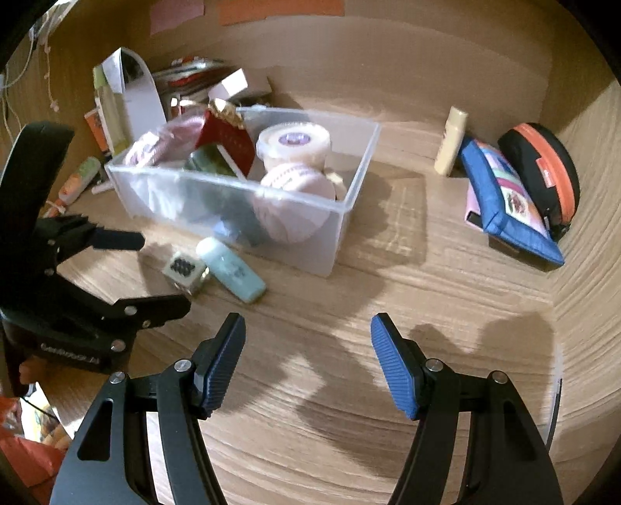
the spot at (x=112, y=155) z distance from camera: 11.6 in.
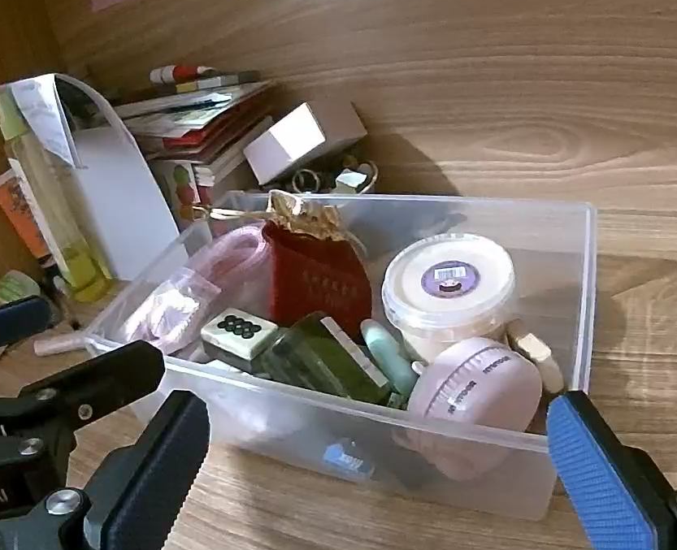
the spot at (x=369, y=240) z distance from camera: 13.1 in.
